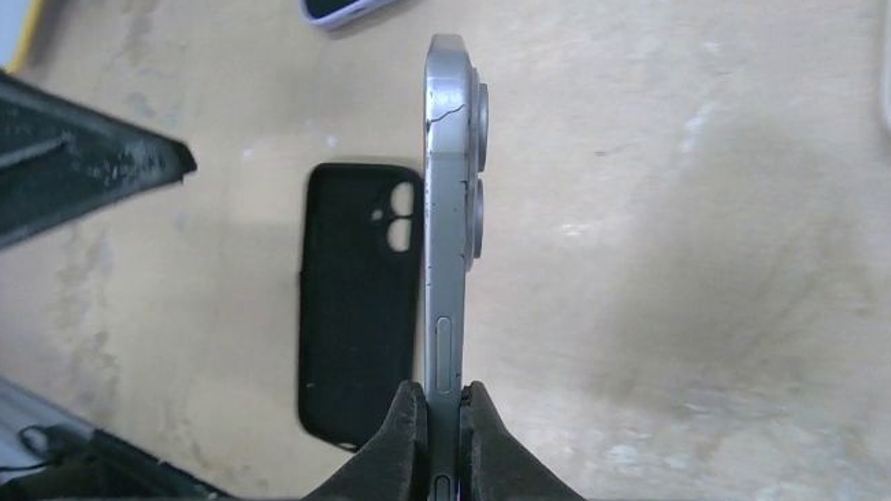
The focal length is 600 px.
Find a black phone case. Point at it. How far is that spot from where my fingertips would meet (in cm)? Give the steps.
Where the fingertips would meet: at (445, 393), depth ≈ 15.0 cm
Black phone case: at (357, 275), depth ≈ 31.7 cm
Forward = object depth - fingertip depth = 31.7 - 15.0 = 16.7 cm
Right of the fingertips ≈ -4.8 cm
Down from the fingertips ≈ -4.6 cm
Distance = sqrt(forward^2 + right^2 + down^2) = sqrt(16.7^2 + (-4.8)^2 + (-4.6)^2) = 18.0 cm
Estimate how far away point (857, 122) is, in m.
0.191
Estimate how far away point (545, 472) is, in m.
0.090
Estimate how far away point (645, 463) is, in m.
0.241
